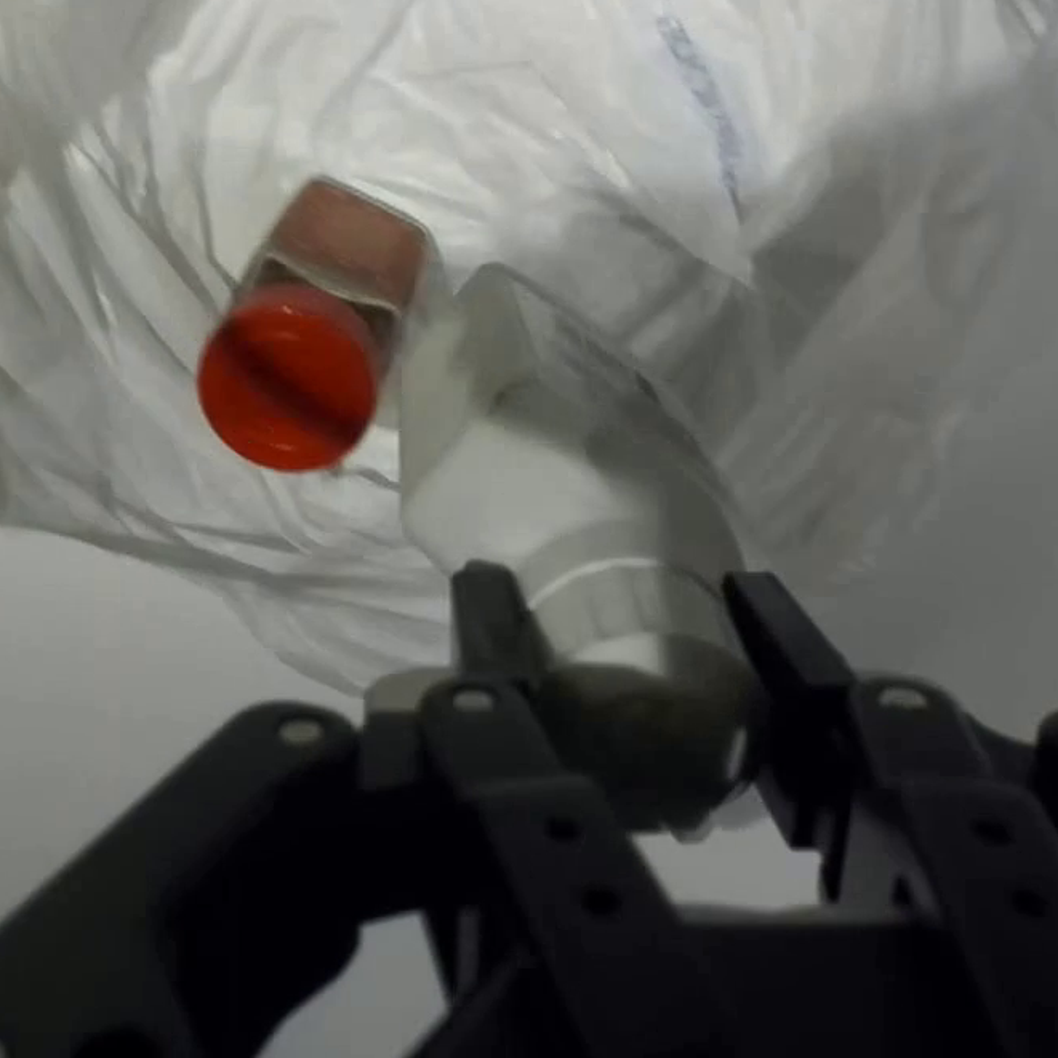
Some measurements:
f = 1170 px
Does the cap @ <292, 356> measure wider than 0.74 inches across?
1: Yes
2: No
1
Do you think the bag @ <781, 119> or the white bottle @ <562, 487> is closer to the camera?
1: the bag
2: the white bottle
2
